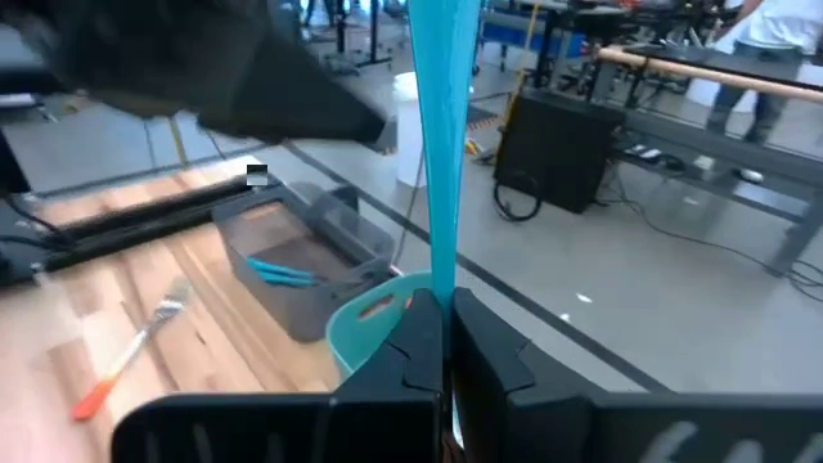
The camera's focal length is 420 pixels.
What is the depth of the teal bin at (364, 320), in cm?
42.0
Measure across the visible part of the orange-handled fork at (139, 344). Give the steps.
Real size: about 17.5 cm
Opposite edges: (79, 420), (188, 283)
Size in pixels = sqrt((188 - 79)^2 + (420 - 283)^2) = 175 px
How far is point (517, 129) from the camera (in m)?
2.281
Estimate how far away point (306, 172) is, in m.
2.577
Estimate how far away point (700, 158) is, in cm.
239.9
